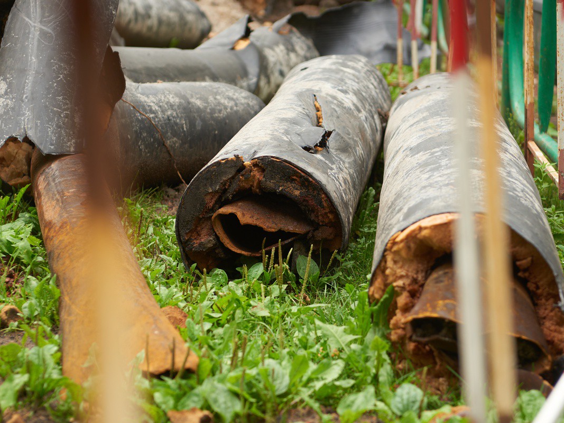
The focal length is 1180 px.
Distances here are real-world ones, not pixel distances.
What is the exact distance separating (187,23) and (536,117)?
4.86m

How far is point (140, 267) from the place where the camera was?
470 cm

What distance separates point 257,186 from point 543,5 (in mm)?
2482

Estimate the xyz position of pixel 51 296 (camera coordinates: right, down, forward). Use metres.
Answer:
(-0.81, 0.30, 4.14)

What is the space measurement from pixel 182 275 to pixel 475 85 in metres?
2.60

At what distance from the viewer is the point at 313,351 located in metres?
3.55

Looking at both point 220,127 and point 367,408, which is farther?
point 220,127

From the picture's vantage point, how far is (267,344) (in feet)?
12.3

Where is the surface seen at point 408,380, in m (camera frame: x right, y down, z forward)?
(0.35, 0.46, 3.24)

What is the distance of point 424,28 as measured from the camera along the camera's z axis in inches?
571

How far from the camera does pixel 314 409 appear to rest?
307 cm

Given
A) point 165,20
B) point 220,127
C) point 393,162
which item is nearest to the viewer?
point 393,162

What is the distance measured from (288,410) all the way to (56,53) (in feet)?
7.94

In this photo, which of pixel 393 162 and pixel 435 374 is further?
pixel 393 162

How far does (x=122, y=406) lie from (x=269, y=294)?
2660 millimetres

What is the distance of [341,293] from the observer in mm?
4566

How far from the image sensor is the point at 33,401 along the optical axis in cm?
308

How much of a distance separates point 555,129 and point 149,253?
4278 mm

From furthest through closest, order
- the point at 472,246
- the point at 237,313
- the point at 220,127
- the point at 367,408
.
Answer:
the point at 220,127 → the point at 237,313 → the point at 367,408 → the point at 472,246

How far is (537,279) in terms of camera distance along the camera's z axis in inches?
127

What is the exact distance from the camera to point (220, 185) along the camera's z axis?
4555 millimetres

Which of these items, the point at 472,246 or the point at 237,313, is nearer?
the point at 472,246

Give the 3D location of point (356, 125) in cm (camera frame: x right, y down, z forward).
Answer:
(37, -43, 590)
